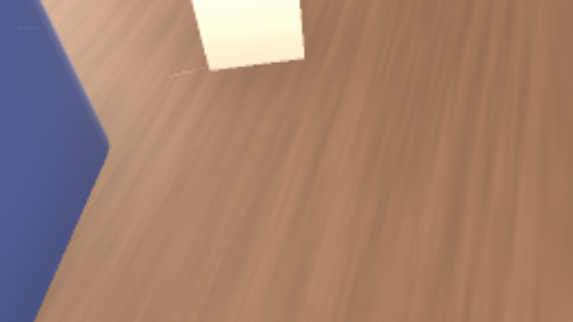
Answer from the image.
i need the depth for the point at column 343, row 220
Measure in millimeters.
183
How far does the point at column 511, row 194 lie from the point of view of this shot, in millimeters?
184
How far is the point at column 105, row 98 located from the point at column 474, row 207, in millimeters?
159
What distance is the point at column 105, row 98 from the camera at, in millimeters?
241
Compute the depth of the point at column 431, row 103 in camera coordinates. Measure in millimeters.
217
